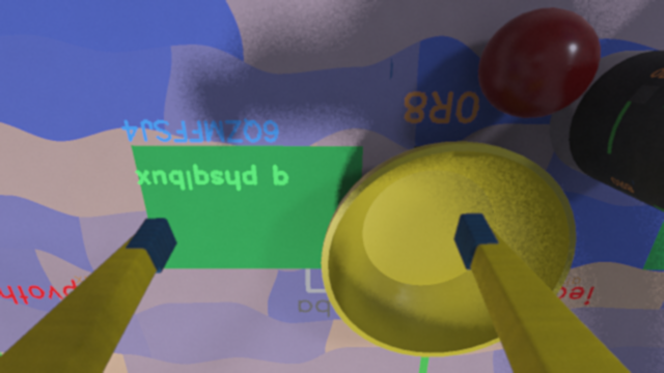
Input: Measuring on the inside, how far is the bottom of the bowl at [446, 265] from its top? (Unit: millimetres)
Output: 31 millimetres.
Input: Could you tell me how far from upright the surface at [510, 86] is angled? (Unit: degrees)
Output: 39 deg.
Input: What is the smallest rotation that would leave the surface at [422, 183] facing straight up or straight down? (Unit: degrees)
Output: 0 deg.
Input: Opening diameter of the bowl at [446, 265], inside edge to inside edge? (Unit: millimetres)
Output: 111 millimetres.
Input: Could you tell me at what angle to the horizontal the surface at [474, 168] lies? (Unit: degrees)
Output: 44 deg.
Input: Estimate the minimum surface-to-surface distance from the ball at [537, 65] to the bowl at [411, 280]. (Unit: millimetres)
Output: 15 millimetres.
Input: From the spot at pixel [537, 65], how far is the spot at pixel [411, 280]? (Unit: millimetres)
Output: 128 millimetres.
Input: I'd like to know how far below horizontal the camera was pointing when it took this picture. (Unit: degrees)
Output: 68 deg.
